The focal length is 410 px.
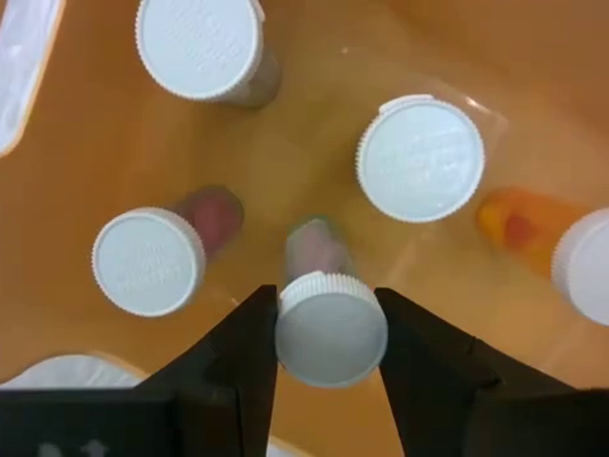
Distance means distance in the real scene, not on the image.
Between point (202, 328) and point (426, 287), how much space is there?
0.286 feet

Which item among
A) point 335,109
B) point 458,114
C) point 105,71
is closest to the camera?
point 458,114

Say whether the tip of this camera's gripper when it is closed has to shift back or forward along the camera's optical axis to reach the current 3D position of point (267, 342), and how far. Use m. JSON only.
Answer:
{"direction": "back", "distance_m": 0.027}

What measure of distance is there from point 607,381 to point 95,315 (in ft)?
0.568

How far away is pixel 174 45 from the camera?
8.7 cm

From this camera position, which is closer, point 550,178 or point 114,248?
point 114,248

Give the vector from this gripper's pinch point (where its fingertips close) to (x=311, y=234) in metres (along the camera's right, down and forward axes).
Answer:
(-0.004, -0.018, 0.032)

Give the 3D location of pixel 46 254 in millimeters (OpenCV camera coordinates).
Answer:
(-75, 8, 116)

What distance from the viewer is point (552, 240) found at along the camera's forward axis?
104 mm

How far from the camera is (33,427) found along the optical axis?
35 mm

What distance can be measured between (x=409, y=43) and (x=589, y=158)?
7.5 cm

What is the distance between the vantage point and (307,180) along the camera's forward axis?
6.10 inches

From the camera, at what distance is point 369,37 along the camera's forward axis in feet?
0.463

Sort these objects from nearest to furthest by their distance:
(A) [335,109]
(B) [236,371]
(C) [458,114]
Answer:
(B) [236,371], (C) [458,114], (A) [335,109]

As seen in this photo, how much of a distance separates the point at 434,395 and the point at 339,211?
0.305 feet

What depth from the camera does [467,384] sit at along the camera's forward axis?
0.061 meters

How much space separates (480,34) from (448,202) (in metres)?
0.057

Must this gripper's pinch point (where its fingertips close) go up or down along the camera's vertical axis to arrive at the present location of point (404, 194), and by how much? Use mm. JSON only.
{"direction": "up", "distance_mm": 28}

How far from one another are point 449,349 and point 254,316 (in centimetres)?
3.8

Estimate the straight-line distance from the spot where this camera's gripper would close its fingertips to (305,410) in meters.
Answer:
0.050

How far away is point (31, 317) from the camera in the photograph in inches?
4.27

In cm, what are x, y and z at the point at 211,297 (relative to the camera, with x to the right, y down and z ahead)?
(-3.7, 2.7, 16.1)

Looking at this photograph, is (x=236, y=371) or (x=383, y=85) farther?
(x=383, y=85)

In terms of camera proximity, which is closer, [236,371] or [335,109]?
[236,371]

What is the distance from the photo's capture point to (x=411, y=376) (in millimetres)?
81

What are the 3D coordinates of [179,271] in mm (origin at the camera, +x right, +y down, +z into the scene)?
(-31, 10, 100)

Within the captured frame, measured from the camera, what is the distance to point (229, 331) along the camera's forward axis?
3.04 inches
